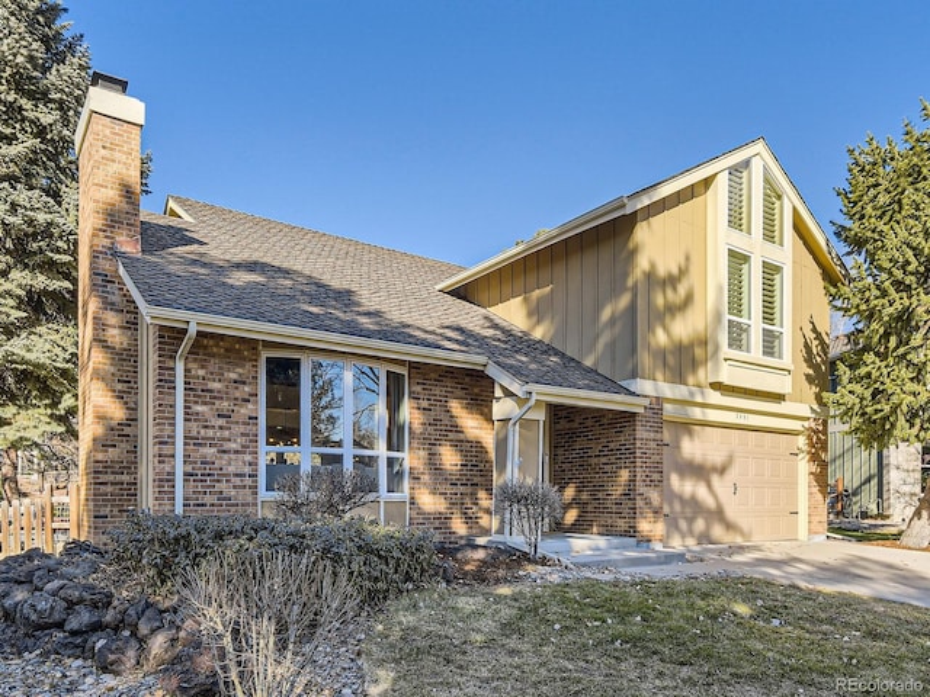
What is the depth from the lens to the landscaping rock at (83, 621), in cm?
583.2
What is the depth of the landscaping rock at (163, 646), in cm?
525.8
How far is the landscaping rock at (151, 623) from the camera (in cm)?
559.0
